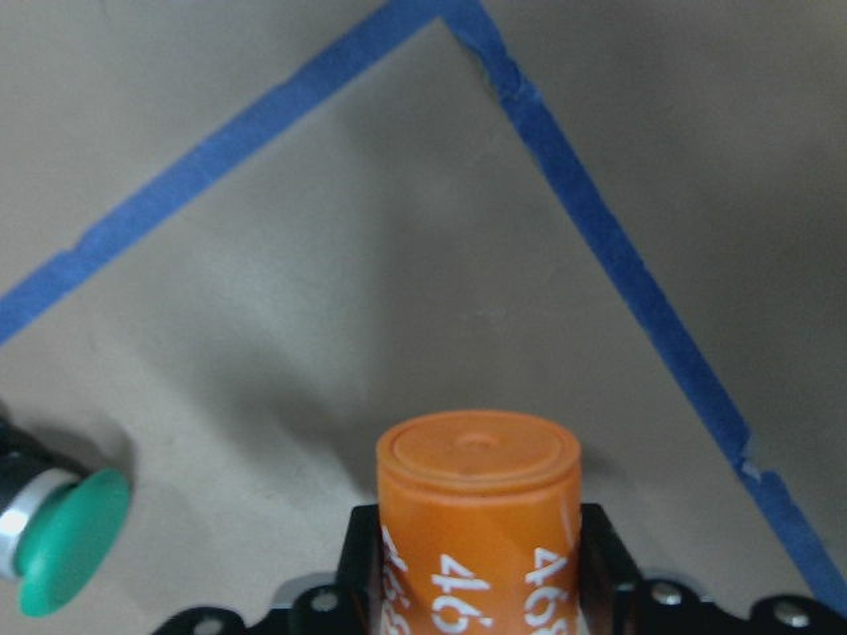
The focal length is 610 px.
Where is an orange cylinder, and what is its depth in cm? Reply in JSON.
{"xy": [478, 483], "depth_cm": 12.6}
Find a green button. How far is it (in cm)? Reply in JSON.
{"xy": [74, 528], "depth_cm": 15.3}
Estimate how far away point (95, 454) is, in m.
0.177
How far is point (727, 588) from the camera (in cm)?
18.5
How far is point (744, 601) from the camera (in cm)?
18.6
